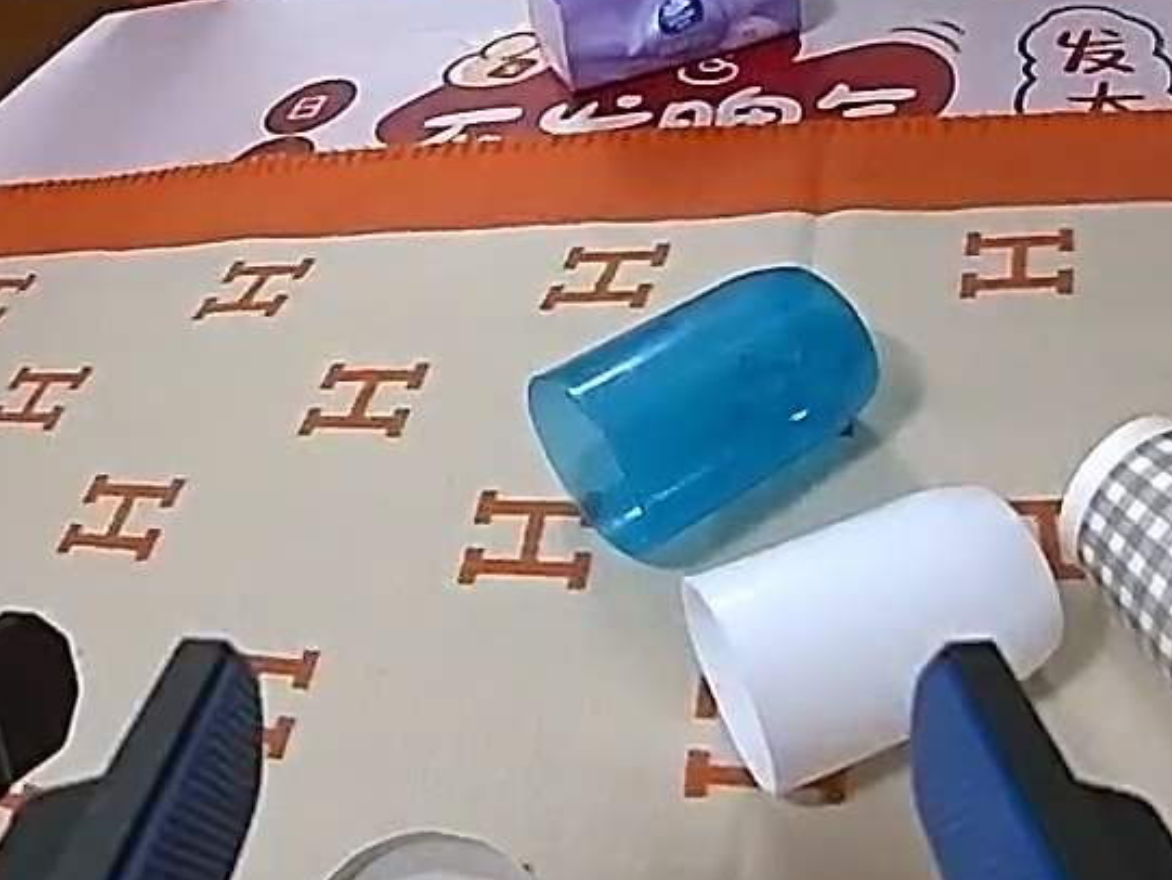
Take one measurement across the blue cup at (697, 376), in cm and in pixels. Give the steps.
Real size ≈ 6.7 cm
Edges: (663, 311), (759, 493)
Size in pixels = √((759 − 663)² + (493 − 311)²) = 206 px
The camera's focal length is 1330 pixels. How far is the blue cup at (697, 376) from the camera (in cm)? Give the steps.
Distance from the camera = focal length × real size ÷ size in pixels = 1330 × 6.7 ÷ 206 = 43.3 cm
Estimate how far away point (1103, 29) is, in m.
0.656
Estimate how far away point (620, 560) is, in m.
0.432
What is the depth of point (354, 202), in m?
0.658
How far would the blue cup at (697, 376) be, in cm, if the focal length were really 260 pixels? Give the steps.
Distance from the camera = focal length × real size ÷ size in pixels = 260 × 6.7 ÷ 206 = 8.5 cm
